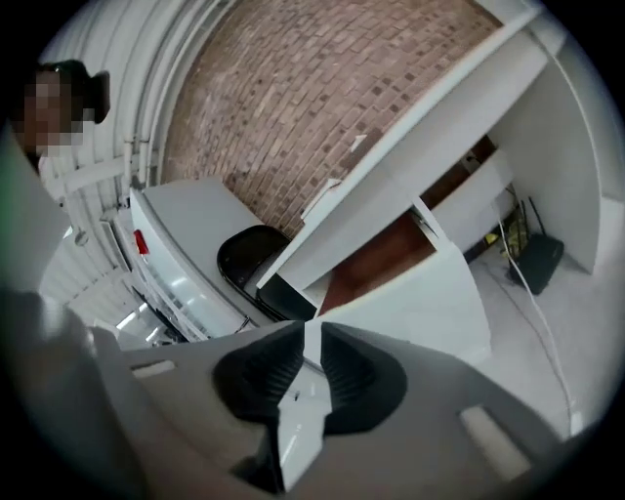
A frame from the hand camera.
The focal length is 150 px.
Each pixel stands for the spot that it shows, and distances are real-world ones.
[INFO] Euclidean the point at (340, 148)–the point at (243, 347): 80 centimetres
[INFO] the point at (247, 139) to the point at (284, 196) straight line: 44 centimetres
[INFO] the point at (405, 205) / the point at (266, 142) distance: 86 centimetres
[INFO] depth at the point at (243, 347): 6 centimetres
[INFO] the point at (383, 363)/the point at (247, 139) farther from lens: the point at (247, 139)
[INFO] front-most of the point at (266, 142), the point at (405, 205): the point at (405, 205)
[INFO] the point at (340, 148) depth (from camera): 63 centimetres
